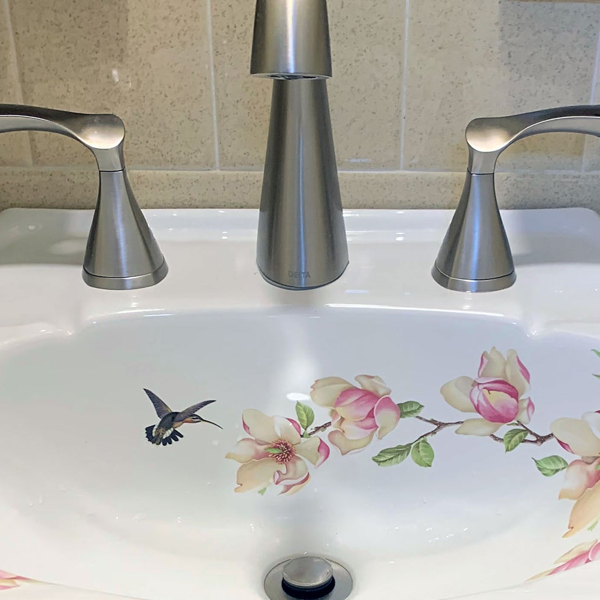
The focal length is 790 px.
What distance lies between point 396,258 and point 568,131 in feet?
0.51

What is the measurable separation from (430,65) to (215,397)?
30 cm

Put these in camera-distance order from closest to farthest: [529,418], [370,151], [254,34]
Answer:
[254,34] < [529,418] < [370,151]

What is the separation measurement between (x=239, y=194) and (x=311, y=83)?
17 centimetres

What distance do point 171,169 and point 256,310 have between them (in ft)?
0.56

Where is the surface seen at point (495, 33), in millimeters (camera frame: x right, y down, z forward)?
(150, -205, 603)

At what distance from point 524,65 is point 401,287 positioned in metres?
0.21

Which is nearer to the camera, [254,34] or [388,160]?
[254,34]

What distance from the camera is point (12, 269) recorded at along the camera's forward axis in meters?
0.60

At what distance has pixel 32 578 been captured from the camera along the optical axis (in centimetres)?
44

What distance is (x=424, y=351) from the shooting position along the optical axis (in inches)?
21.8

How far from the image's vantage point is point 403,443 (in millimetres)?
559

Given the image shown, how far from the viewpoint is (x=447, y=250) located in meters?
0.58

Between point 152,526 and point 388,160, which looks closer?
point 152,526

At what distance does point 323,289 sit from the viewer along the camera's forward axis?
0.56 metres

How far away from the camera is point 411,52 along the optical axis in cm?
61

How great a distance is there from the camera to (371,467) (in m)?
0.56

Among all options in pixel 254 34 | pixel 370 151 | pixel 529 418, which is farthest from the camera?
pixel 370 151

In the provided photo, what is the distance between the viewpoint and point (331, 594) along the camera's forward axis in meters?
0.53

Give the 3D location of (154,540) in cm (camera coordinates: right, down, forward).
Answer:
(-10, 16, 54)

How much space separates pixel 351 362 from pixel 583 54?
0.30 metres

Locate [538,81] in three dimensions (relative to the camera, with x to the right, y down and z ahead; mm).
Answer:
(188, -172, 620)

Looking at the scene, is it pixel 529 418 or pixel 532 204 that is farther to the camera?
pixel 532 204
